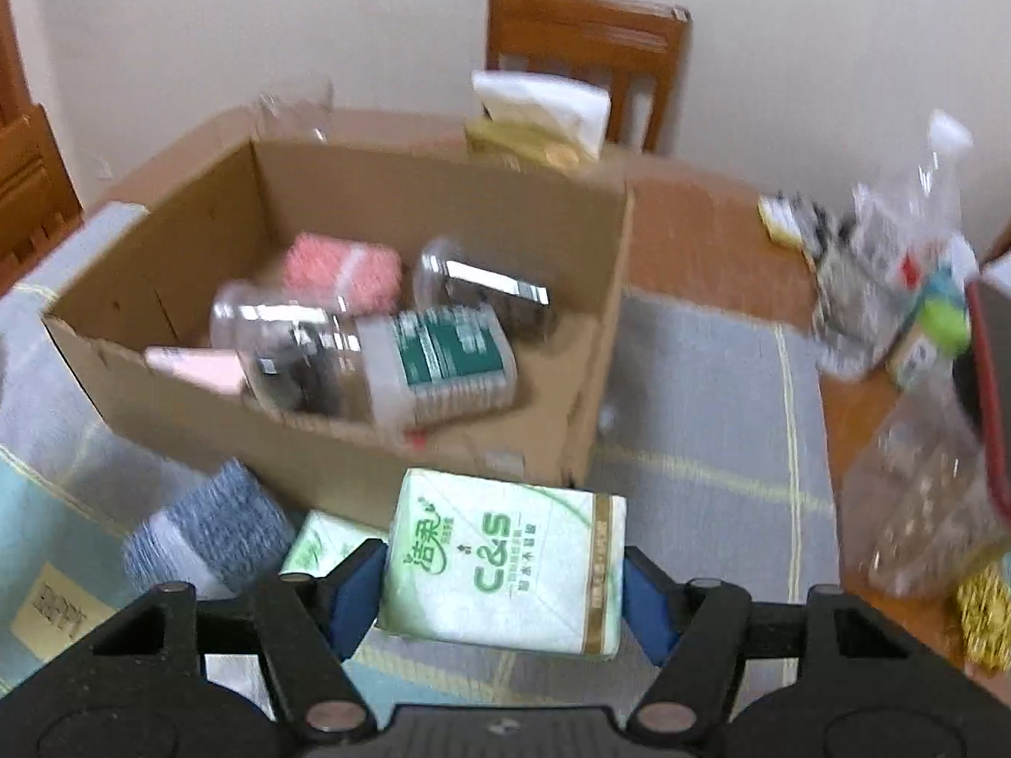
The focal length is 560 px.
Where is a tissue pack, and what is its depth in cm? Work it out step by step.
Location: (504, 568)
Edges: (389, 550), (624, 581)
Size in pixels = sqrt((624 - 389)^2 + (581 - 550)^2) = 237 px
True size: about 5.3 cm
Distance = focal length * true size / size in pixels = 560 * 5.3 / 237 = 12.5 cm
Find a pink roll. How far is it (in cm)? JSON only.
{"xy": [342, 270], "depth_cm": 36.1}
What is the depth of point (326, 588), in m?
0.100
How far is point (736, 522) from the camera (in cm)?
30.0
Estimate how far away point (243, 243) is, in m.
0.390
